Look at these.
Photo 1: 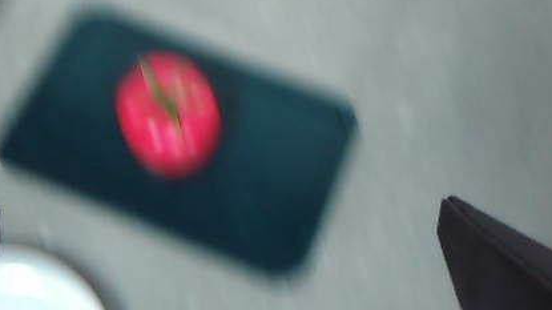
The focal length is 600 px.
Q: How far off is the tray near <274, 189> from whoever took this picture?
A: 48.1 cm.
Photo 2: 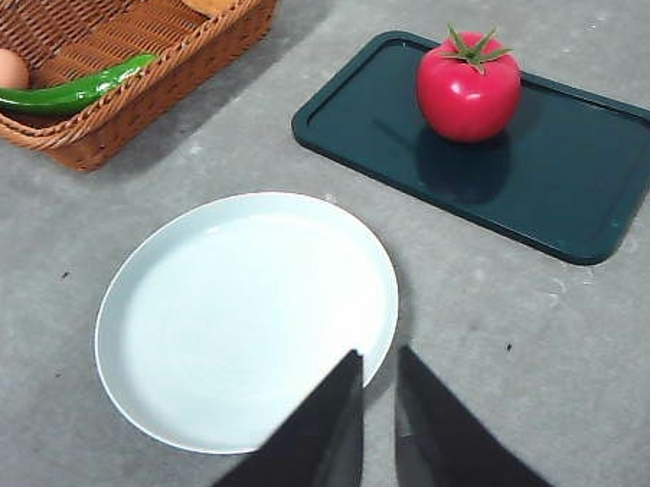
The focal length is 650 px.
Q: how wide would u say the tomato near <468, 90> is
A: 7.5 cm.
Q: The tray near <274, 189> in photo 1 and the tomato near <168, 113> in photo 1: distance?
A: 11.4 cm.
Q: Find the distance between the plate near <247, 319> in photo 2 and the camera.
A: 41.1 cm.
